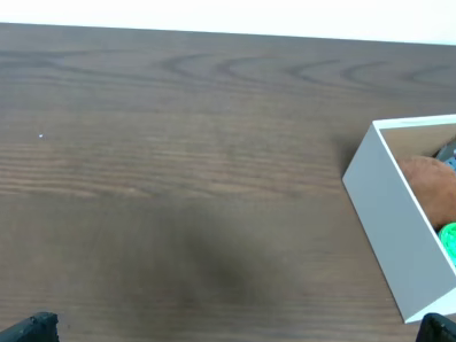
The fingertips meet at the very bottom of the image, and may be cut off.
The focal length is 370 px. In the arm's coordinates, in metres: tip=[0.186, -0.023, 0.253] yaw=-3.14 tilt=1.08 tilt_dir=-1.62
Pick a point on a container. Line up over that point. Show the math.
Container: at (391, 224)
Spot straight below the gripper: below the image
Offset right in the image ≈ 0.181 m
Offset up in the image ≈ 0.175 m
Image right, in the arm's axes = (cos(yaw), sin(yaw)) = (cos(-3.14), sin(-3.14)) = (-1.000, -0.002)
Image up, in the arm's axes = (-sin(yaw), cos(yaw)) = (0.002, -1.000)
Move = offset right · image right + offset up · image up = 0.181 · (-1.000, -0.002) + 0.175 · (0.002, -1.000) = (-0.181, -0.175) m
Target = tip + move = (0.186, -0.023) + (-0.181, -0.175) = (0.005, -0.198) m
Length of the move = √((-0.181)² + (-0.175)²) = 0.252 m
Lined up before the move (within 0.02 m)? 0.252 ≥ 0.02, so no
